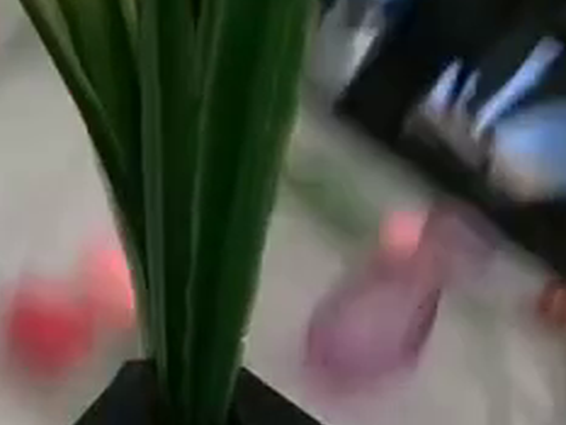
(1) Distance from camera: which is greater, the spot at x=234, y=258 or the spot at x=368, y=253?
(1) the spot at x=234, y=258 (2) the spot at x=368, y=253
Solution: (2)
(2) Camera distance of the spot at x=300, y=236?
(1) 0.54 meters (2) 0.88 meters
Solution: (1)
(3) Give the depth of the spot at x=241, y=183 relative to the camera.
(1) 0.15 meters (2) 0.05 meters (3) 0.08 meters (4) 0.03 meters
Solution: (3)
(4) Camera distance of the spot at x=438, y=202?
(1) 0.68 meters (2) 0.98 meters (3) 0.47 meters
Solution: (1)
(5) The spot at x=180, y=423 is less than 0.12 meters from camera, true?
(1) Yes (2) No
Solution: (1)
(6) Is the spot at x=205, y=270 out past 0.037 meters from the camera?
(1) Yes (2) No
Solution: (1)
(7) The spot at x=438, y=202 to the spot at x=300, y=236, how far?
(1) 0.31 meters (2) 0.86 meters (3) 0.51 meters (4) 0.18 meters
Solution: (4)
